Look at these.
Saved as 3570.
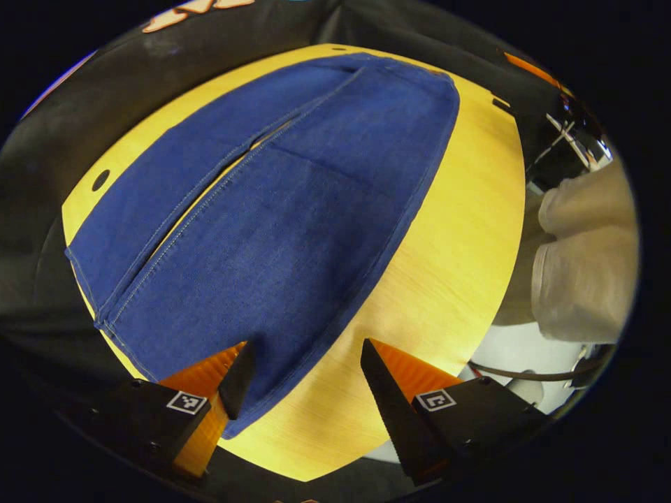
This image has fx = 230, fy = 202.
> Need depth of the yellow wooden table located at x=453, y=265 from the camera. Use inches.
6.6 inches
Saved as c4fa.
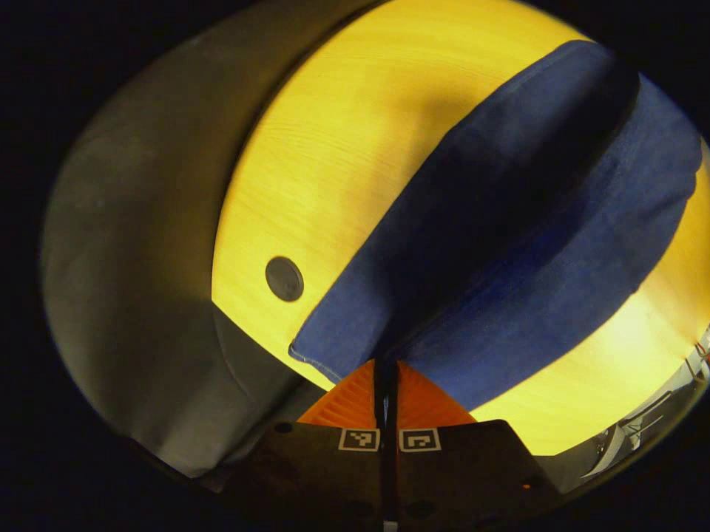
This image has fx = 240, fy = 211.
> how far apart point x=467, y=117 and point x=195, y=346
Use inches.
17.7 inches
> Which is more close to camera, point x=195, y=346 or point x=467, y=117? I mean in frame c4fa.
Point x=467, y=117
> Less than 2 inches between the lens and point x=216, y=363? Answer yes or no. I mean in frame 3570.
No
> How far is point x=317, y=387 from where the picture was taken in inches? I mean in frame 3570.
5.3 inches
